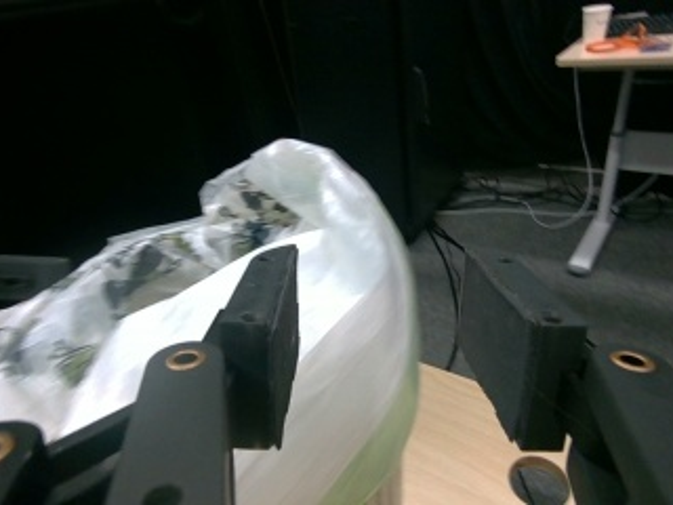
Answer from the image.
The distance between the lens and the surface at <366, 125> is 5.0 feet.
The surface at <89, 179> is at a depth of 3.8 feet.
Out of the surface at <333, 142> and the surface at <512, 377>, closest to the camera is the surface at <512, 377>.
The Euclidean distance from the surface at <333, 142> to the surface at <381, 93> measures 0.8 feet.
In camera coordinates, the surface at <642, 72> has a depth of 5.0 feet.
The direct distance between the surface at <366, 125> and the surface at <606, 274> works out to 3.2 feet.
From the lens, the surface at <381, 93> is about 5.0 feet away.
